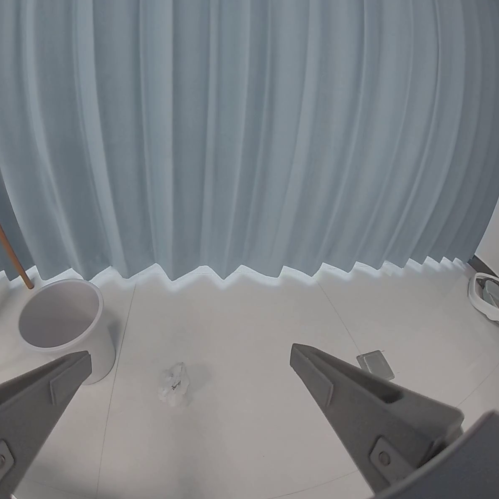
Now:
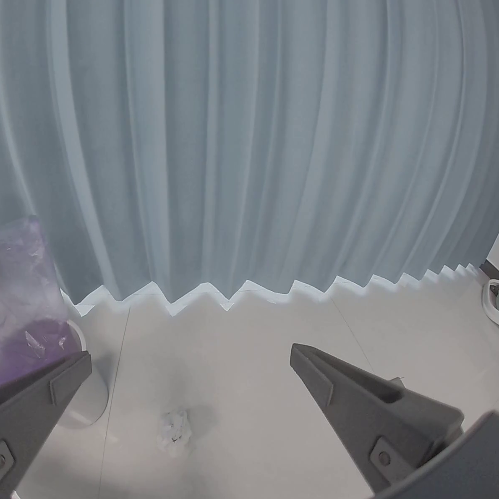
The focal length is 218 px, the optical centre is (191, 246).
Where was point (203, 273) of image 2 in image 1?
[202, 255]
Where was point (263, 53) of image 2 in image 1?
[253, 69]
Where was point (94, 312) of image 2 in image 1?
[103, 288]
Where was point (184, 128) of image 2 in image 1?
[187, 128]
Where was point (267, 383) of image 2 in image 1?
[256, 350]
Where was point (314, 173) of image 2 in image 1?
[297, 167]
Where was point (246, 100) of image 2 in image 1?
[238, 107]
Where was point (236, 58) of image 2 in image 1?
[231, 72]
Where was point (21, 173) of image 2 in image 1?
[49, 161]
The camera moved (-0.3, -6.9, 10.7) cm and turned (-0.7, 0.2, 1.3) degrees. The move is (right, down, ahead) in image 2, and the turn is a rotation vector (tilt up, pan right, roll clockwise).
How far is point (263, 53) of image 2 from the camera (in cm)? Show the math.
In image 1: (253, 69)
Lens distortion: too large to triangulate
Estimated depth ≈ 36.5 cm
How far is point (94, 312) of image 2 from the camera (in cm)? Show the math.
In image 1: (103, 288)
Lens distortion: too large to triangulate
Estimated depth ≈ 74.7 cm
